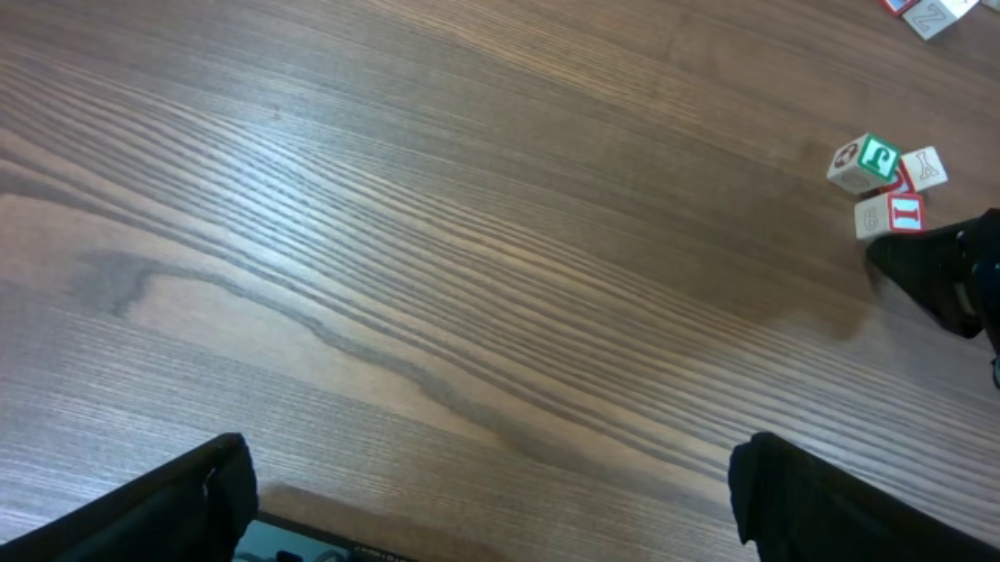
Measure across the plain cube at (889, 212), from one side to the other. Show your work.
Physical size ≈ 2.9 cm
Edges: (886, 193), (892, 232)
Apparent size = √((892 − 886)² + (232 − 193)²) = 39 px
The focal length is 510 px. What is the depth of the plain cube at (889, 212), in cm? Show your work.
Depth = focal length × physical size / apparent size = 510 × 2.9 / 39 = 37.9 cm
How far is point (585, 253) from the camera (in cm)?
36.2
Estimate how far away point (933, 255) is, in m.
0.322
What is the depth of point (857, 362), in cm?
36.9
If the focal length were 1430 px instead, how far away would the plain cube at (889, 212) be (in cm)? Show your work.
Depth = focal length × physical size / apparent size = 1430 × 2.9 / 39 = 106.3 cm
